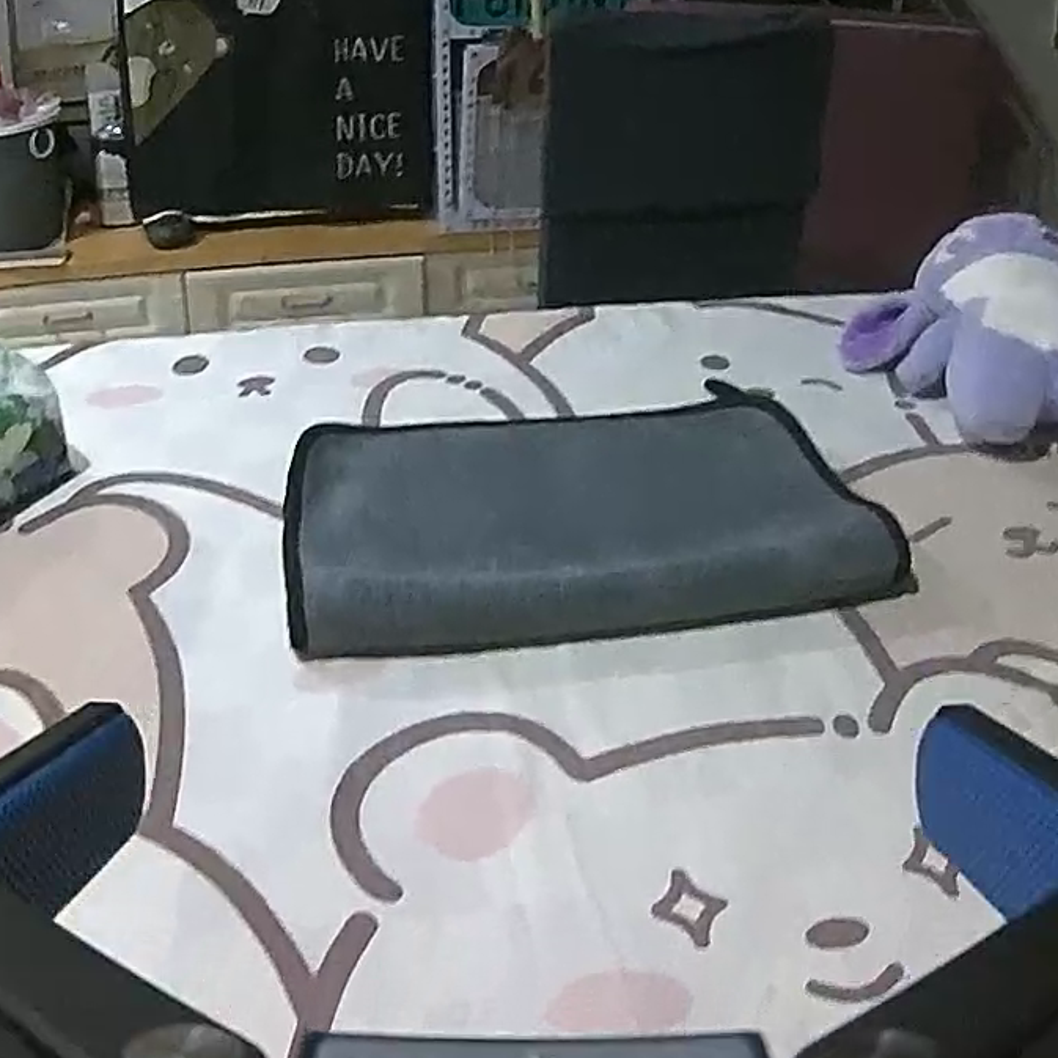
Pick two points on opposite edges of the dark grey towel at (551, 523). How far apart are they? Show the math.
Physical size: about 29.9 cm
Opposite edges: (285, 547), (853, 496)
Apparent size = sqrt((853 - 285)^2 + (547 - 496)^2) = 570 px
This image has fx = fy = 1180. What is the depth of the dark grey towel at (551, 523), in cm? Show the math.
Depth = focal length * physical size / apparent size = 1180 * 29.9 / 570 = 61.9 cm
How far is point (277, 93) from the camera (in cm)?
221.3
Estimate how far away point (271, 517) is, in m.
0.617
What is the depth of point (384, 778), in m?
0.461
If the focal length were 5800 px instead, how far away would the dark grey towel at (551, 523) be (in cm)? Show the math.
Depth = focal length * physical size / apparent size = 5800 * 29.9 / 570 = 304.2 cm
